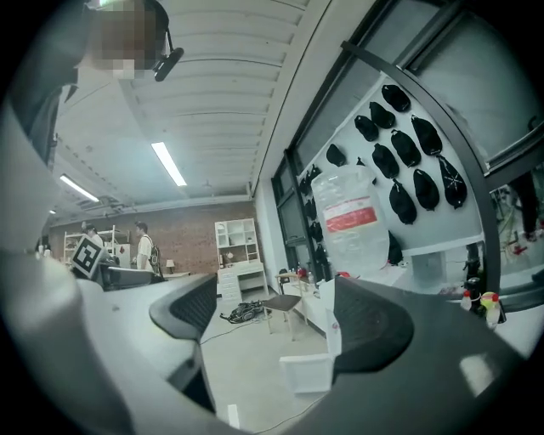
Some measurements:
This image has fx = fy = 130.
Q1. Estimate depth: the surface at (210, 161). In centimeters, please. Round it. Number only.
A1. 233

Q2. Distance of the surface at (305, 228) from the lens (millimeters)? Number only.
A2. 1705

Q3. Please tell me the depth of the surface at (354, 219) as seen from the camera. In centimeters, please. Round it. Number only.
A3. 42

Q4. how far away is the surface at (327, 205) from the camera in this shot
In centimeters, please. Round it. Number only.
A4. 49

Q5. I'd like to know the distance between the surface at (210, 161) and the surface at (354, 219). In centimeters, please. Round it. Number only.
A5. 272

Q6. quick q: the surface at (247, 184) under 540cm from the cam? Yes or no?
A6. Yes.

